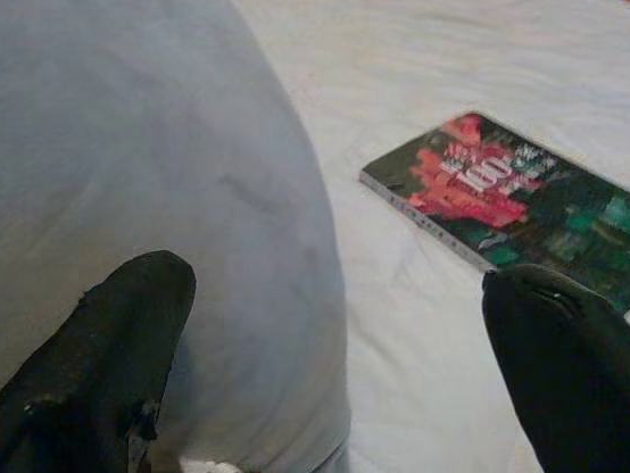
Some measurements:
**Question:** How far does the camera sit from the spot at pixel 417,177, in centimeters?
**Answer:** about 37.7 cm

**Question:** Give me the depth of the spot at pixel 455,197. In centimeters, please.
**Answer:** about 36.4 cm

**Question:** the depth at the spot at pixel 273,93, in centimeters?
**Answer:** about 22.4 cm

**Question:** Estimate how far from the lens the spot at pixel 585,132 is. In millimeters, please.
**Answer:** about 460 mm

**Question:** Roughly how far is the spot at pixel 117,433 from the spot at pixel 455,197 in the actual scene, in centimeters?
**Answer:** about 33.5 cm

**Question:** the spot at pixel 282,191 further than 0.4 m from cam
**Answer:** no

